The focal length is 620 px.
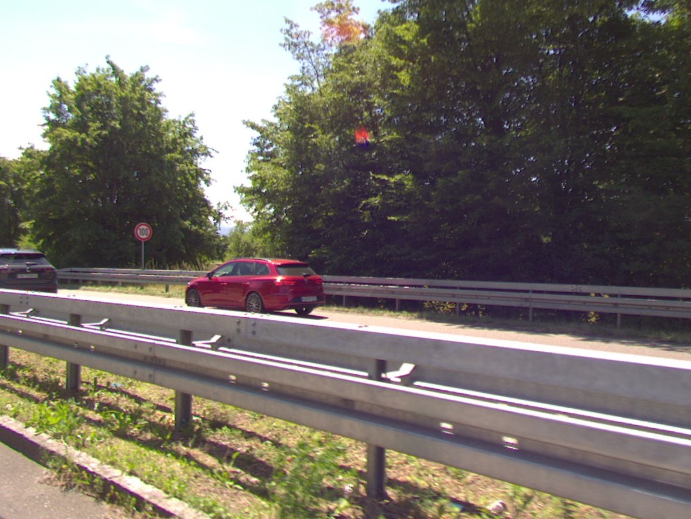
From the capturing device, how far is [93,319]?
1695cm

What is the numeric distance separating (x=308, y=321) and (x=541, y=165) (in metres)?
7.71

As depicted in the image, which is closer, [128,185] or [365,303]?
[365,303]

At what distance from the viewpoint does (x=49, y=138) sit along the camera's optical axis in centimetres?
3409

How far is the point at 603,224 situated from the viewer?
1712cm

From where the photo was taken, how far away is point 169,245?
113 ft

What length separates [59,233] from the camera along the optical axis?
1350 inches

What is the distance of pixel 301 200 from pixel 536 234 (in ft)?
26.8

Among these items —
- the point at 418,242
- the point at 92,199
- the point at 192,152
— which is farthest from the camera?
the point at 192,152

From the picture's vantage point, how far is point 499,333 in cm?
1356

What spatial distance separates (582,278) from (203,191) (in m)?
31.3

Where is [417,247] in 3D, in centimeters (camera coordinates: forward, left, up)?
(1888, -222, 38)

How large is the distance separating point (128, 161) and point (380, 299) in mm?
26743

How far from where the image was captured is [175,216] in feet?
118

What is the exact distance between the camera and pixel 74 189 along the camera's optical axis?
3284cm

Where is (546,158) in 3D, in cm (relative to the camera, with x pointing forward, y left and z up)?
(1657, -548, 268)

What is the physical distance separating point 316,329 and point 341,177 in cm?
919

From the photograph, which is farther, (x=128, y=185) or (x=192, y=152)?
(x=192, y=152)

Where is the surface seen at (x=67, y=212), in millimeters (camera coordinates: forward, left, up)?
(32594, 14273, 2386)

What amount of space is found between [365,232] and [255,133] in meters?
7.08

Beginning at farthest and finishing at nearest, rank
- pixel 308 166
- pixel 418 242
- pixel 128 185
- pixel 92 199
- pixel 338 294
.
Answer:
pixel 128 185, pixel 92 199, pixel 308 166, pixel 418 242, pixel 338 294

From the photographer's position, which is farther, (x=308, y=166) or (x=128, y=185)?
(x=128, y=185)

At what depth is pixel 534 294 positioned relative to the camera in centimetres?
1375
